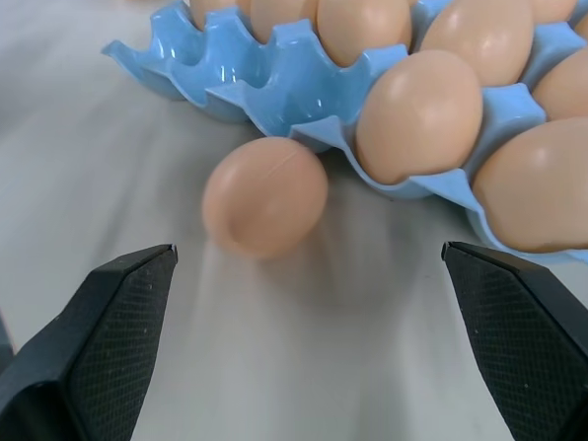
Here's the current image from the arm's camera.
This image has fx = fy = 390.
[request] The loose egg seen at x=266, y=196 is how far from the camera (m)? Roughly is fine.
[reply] 0.14
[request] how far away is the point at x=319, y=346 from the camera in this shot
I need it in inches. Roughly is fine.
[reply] 5
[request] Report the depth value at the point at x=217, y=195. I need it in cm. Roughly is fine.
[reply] 14
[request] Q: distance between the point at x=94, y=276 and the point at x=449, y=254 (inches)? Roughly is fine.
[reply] 3
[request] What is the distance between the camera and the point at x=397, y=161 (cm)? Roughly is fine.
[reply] 13
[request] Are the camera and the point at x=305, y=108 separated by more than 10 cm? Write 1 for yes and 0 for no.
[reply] 1
